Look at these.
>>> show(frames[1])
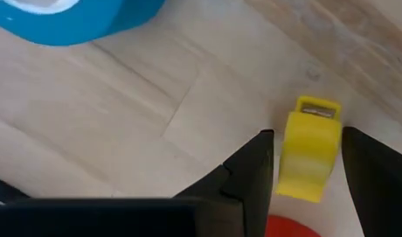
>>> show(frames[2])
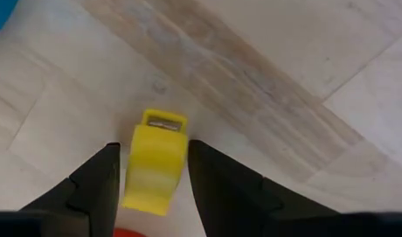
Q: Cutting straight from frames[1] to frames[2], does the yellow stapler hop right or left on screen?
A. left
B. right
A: A.
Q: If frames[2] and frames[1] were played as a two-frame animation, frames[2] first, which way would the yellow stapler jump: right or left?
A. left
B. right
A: B.
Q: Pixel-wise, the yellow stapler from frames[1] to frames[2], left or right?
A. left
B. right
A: A.
